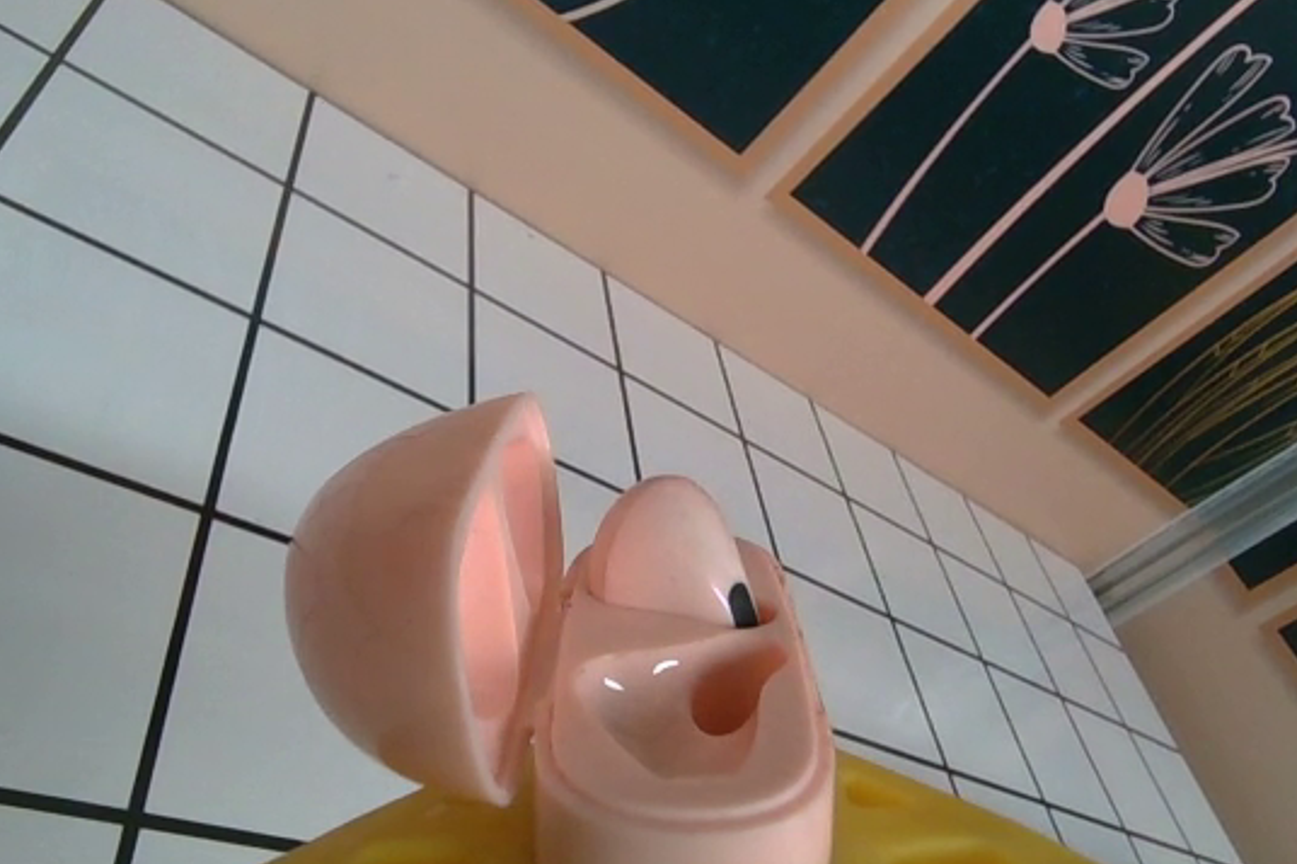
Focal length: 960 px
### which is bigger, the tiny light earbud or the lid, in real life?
The lid

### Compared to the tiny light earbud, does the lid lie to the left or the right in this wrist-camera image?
Left

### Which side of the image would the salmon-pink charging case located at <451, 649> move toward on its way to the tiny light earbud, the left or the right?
Right

